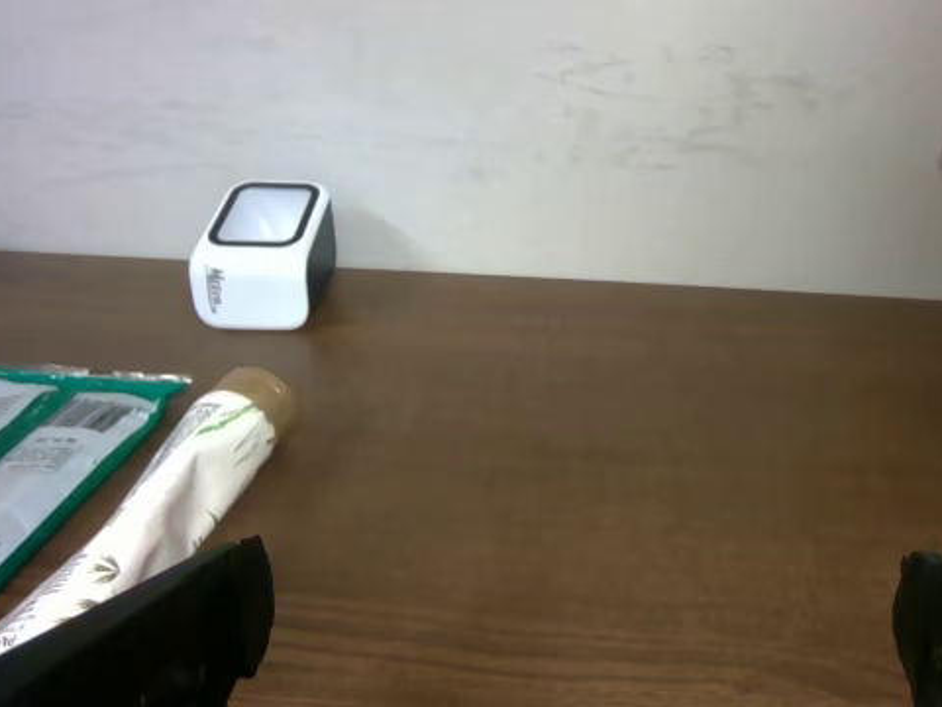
how much further does the gripper need to advance to be level with the tube
A: 5.3 centimetres
B: 19.8 centimetres
C: 10.2 centimetres
Answer: B
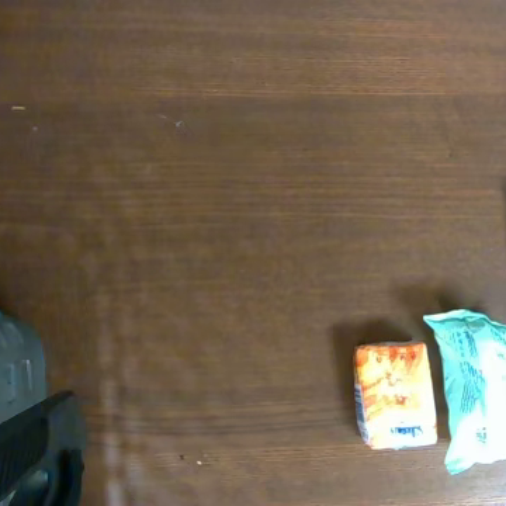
how much further does the gripper need to advance to be level with the orange box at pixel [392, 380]
A: 19.0 centimetres
B: 37.2 centimetres
C: 72.7 centimetres
Answer: A
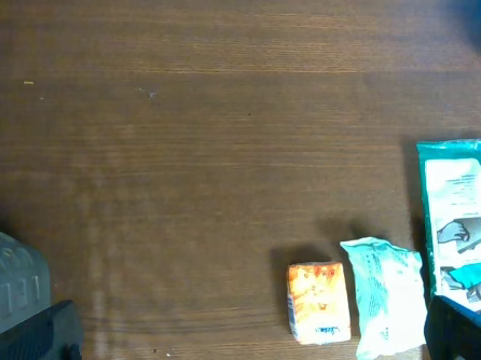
how much further does the gripper need to advance to be level with the orange box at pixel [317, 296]
A: 18.7 centimetres
B: 36.9 centimetres
C: 9.5 centimetres
D: 72.7 centimetres
Answer: A
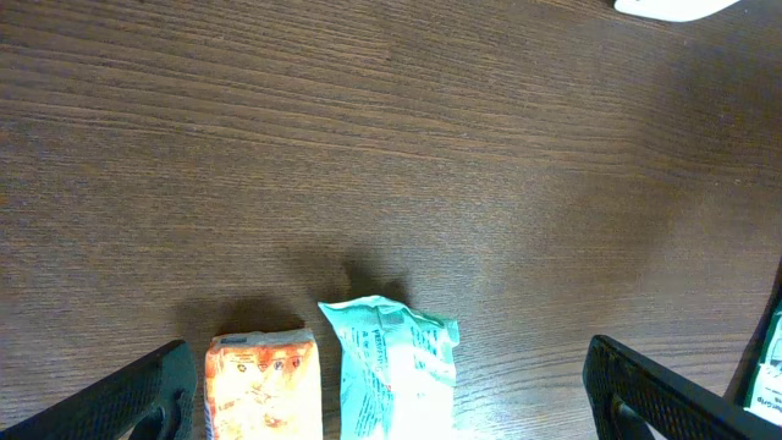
how much further does the gripper need to advance to be level with the mint-green packet at pixel [397, 341]
A: 14.8 centimetres
B: 7.6 centimetres
Answer: B
